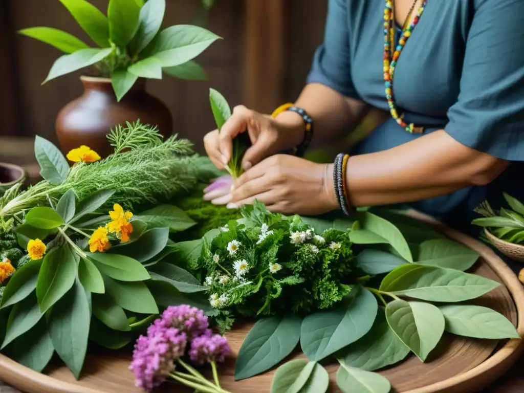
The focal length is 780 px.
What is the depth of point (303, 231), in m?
1.04
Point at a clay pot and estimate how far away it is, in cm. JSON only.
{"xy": [107, 115], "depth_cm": 126.3}
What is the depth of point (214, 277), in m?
1.03
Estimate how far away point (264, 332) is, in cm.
99.8
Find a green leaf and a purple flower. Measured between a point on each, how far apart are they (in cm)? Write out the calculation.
Green leaf: at (436, 283), depth ~ 106.6 cm
Purple flower: at (183, 320), depth ~ 93.5 cm
Offset in the image plane ~ 33.2 cm
Depth offset = 106.6 - 93.5 = 13.1 cm
Total distance = sqrt(offset in the image plane**2 + depth offset**2) = sqrt(33.2**2 + 13.1**2) = 35.7 cm
